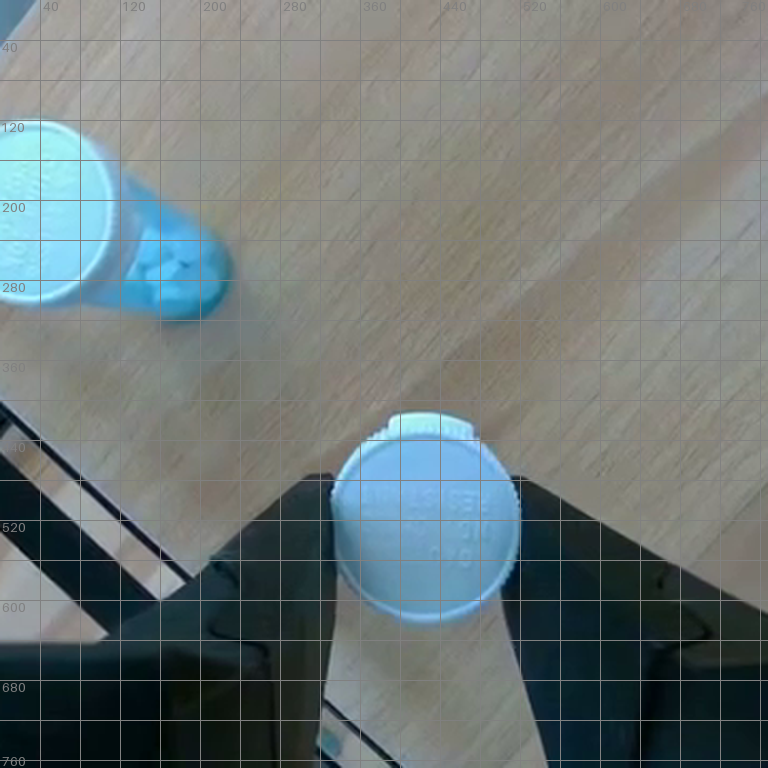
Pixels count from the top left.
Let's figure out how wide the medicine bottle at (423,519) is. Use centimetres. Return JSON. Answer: {"value_cm": 2.7}
